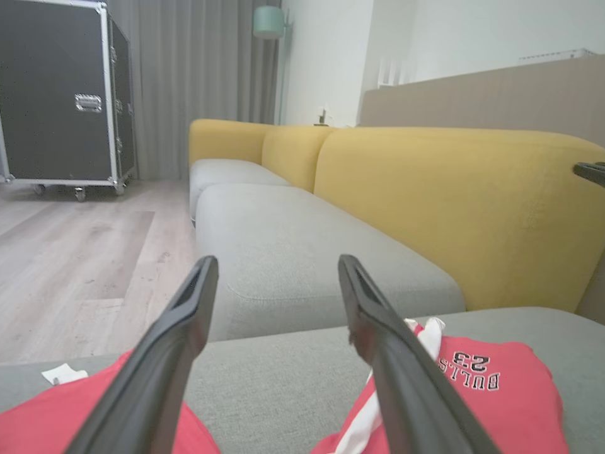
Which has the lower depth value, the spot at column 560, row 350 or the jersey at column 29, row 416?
the jersey at column 29, row 416
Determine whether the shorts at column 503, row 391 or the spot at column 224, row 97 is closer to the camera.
the shorts at column 503, row 391
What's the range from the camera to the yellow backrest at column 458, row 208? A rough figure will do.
81 cm
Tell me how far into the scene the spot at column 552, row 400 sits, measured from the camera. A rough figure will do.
27 cm
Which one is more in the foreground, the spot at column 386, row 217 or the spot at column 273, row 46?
the spot at column 386, row 217
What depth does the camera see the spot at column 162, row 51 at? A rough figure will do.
294 cm
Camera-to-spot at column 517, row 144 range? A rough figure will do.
72 cm
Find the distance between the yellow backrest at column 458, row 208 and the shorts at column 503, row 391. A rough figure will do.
58 cm
